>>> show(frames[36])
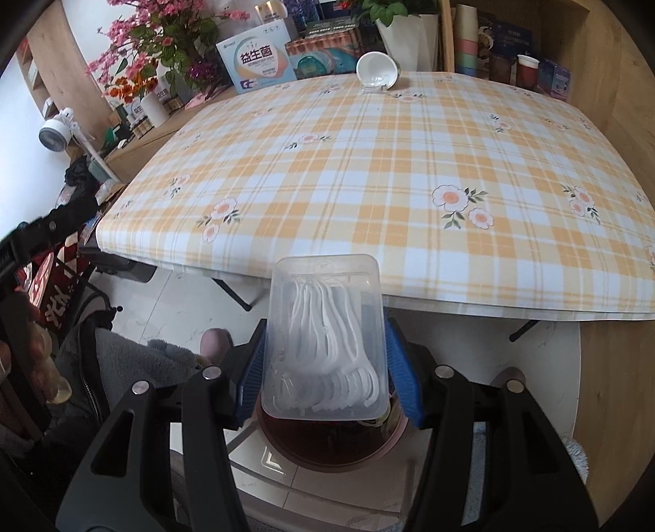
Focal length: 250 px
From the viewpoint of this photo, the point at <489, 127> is 0.290 m away.
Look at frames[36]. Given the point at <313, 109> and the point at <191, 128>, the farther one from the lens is the point at <191, 128>.
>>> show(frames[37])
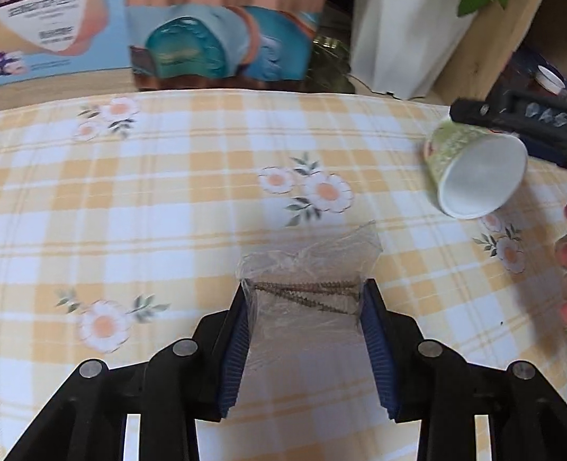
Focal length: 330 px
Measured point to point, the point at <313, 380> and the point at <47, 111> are 0.319 m apart.
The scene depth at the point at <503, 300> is 0.210 m.
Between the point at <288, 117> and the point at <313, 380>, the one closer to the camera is the point at <313, 380>.
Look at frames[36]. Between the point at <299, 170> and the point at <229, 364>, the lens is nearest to the point at <229, 364>.
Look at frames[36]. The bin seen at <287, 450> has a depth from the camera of 0.322 m.
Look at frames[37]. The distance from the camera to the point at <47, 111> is 0.239 m.
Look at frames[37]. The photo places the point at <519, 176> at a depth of 0.213 m.
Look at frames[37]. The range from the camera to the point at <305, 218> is 0.223 m.
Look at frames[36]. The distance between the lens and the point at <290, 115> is 0.420 m.
